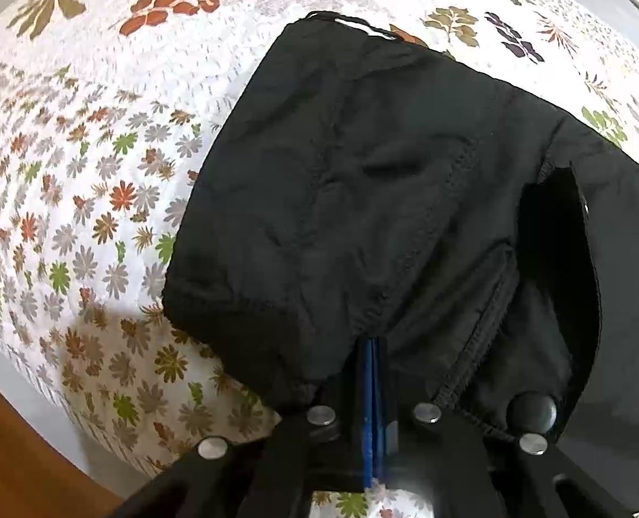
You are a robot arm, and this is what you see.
point (496, 195) camera distance: 12.0cm
depth reading for the floral quilt at (83, 167): 13.4cm
